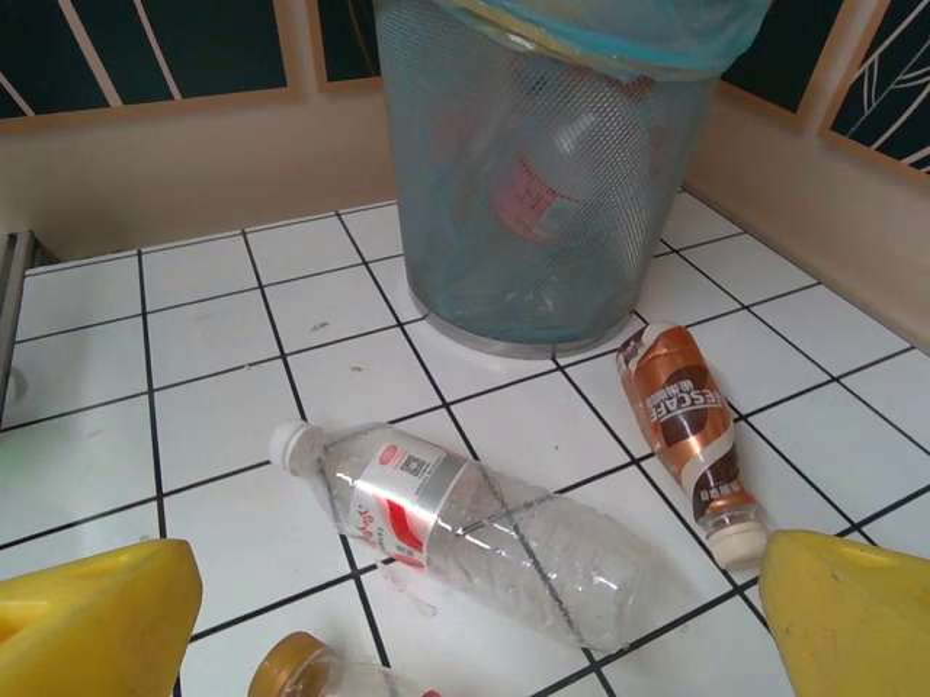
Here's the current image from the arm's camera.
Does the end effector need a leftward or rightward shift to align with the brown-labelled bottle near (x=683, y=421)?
Right.
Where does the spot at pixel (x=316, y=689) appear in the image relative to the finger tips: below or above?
Below.
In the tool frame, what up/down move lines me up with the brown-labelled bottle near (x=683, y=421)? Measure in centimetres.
Down: 12.6 cm.
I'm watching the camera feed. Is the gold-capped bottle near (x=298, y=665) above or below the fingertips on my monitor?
Below.
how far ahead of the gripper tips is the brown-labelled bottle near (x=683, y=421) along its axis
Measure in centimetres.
23.6 cm.
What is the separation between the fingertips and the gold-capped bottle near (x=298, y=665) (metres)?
0.208 m.
